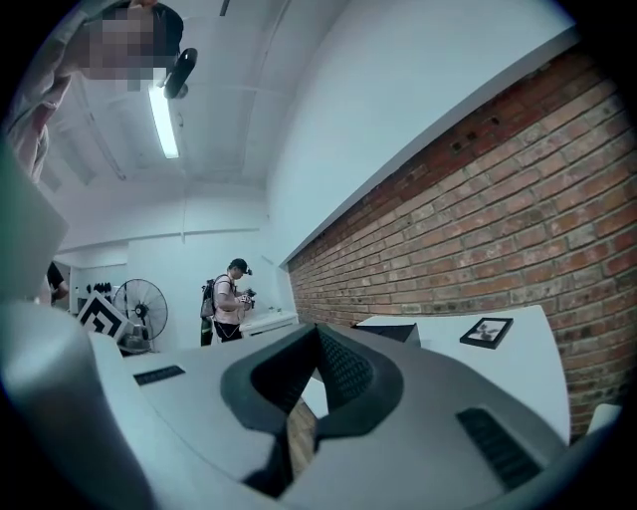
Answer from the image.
The spot at pixel (306, 247) is it farther from camera than the spot at pixel (446, 276)? True or false? Answer: true
From this vantage point, how far off is the spot at pixel (308, 193)? A rough figure will do. Answer: 4 feet
the depth at the spot at pixel (254, 201)? A rough figure will do. Answer: 8 feet
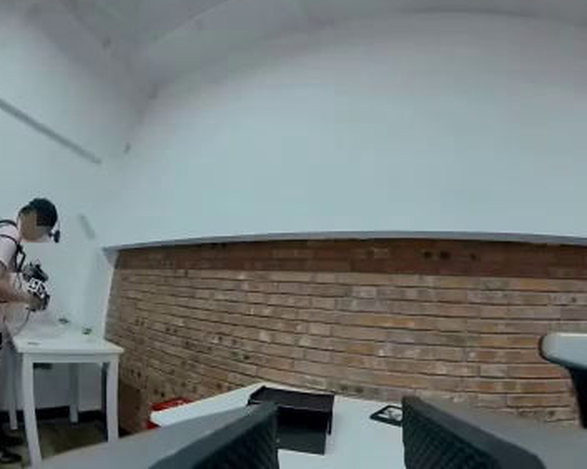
The spot at pixel (373, 44) is it farther from camera than the spot at pixel (210, 120)? True or false? Answer: false
From this vantage point, how far off is the spot at pixel (358, 321)? A rough figure will do. Answer: 3 feet
the depth at the spot at pixel (210, 152)? A rough figure will do. Answer: 5 feet
